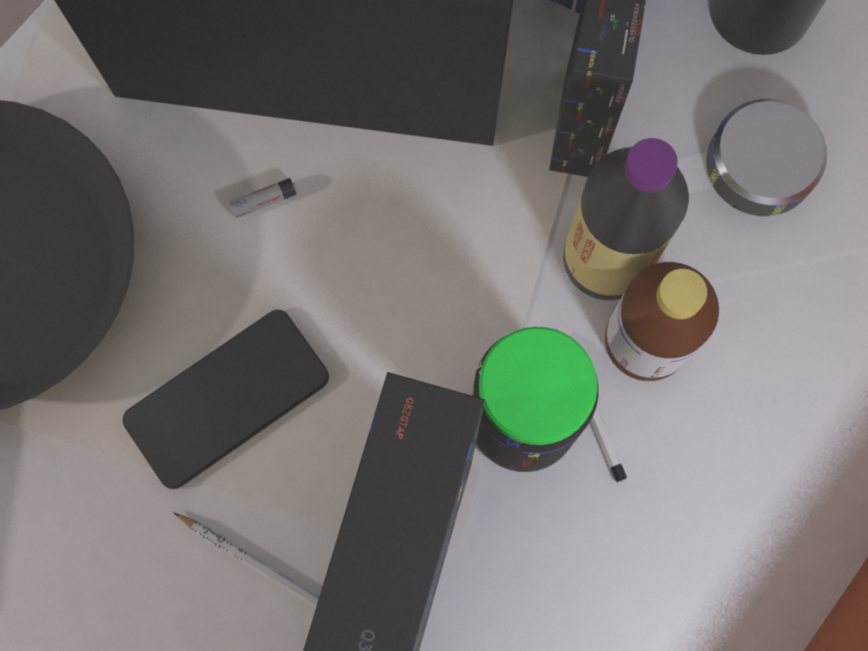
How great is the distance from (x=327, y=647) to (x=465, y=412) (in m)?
0.132

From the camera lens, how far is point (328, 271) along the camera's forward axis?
3.006ft

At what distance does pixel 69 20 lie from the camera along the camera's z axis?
0.827 m

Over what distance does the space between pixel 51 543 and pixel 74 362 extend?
5.25 inches

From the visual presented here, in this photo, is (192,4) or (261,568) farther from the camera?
(261,568)

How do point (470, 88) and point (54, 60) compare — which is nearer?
point (470, 88)

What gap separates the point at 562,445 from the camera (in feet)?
2.500

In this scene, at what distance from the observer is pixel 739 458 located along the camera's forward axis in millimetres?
883

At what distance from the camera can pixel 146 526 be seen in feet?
2.869

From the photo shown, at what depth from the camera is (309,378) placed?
2.916 ft

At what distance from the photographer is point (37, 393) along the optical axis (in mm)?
850

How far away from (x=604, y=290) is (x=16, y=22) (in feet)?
3.308

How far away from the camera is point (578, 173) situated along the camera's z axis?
0.927 m

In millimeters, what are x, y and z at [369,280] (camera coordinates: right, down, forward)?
(-49, -34, 914)

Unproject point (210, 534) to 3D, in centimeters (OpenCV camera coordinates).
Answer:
(-16.0, 15.0, 86.5)

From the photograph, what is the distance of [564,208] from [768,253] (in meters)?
0.158

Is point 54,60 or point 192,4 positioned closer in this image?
point 192,4
